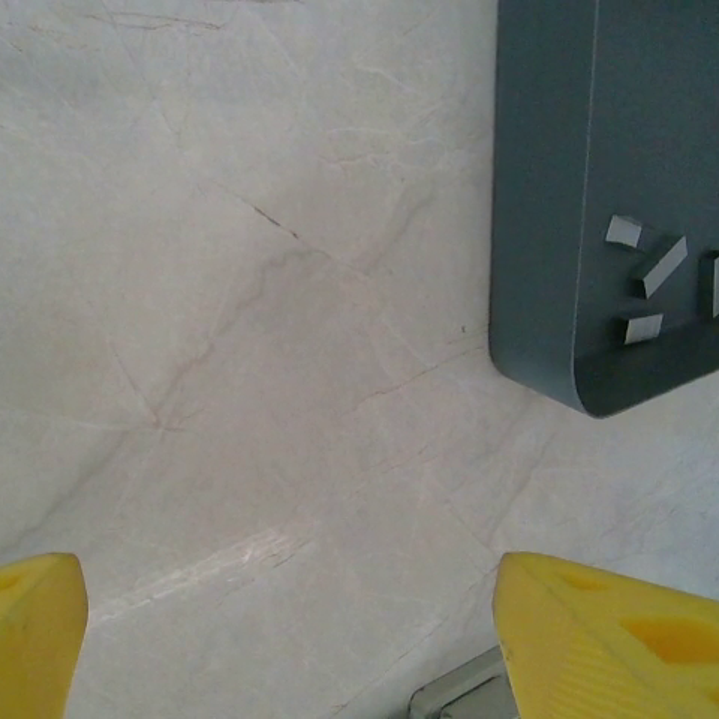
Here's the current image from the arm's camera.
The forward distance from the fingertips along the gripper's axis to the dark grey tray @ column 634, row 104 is 21 cm.
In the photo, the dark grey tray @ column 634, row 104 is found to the right of the gripper.
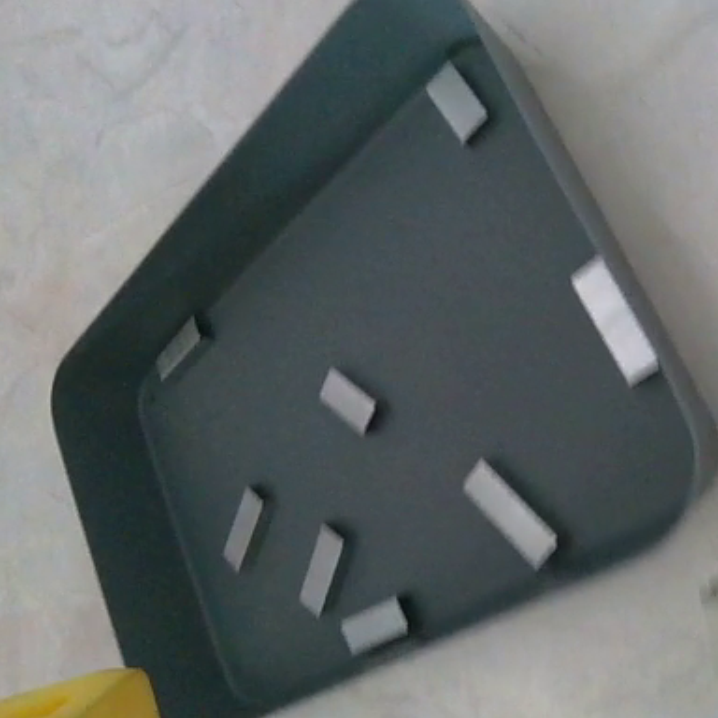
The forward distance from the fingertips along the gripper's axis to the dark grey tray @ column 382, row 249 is 20 cm.
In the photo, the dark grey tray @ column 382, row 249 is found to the left of the gripper.
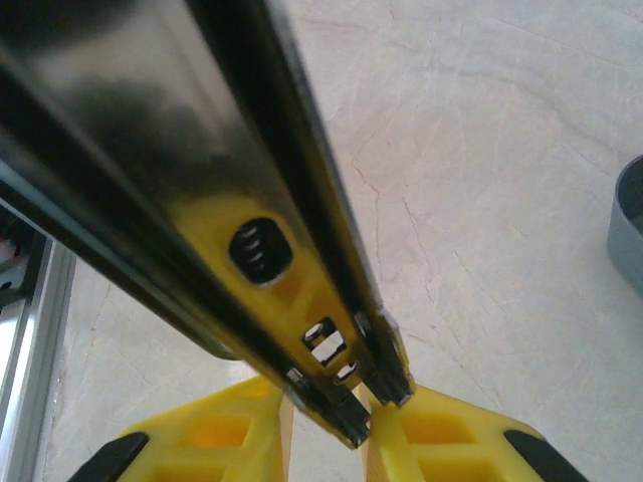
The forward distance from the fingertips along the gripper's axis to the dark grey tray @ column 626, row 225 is 7 cm.
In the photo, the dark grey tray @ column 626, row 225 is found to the right of the gripper.
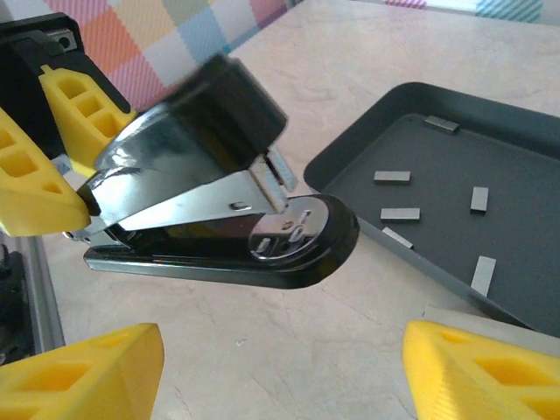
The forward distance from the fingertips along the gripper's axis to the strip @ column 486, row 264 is 16 cm.
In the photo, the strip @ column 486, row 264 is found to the right of the gripper.
